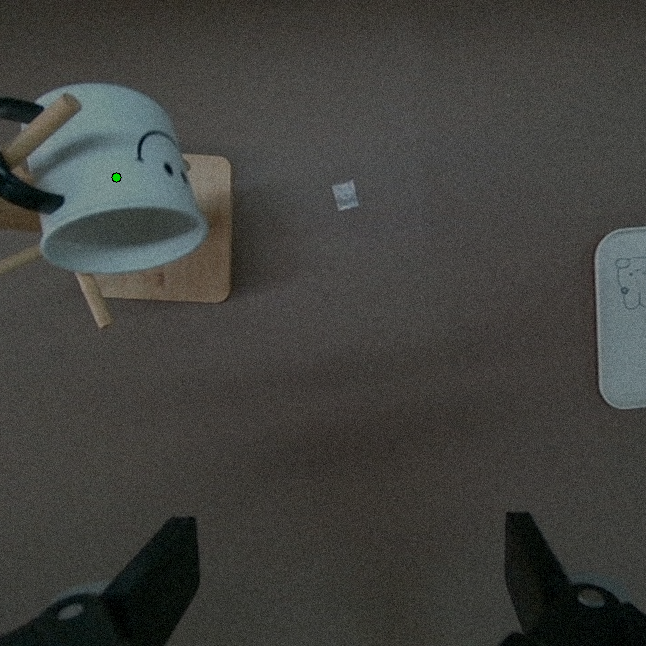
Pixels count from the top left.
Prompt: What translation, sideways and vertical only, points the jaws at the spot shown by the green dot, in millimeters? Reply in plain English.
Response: 135mm left and 133mm up in the gripper frame.

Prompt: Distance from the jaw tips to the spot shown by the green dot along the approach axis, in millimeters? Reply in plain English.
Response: 125mm from the fingertips.

